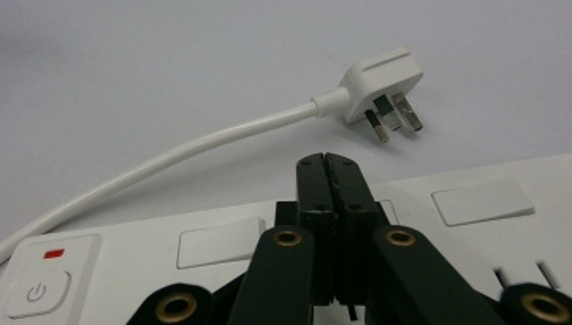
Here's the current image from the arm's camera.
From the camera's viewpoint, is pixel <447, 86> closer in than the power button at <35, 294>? no
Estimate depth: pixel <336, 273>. 7.7 cm
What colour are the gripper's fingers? The gripper's fingers are black.
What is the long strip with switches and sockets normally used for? Powering several electrical devices
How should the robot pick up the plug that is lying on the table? Grip it by its plastic body, keeping clear of the metal pins and not pulling on the cable.
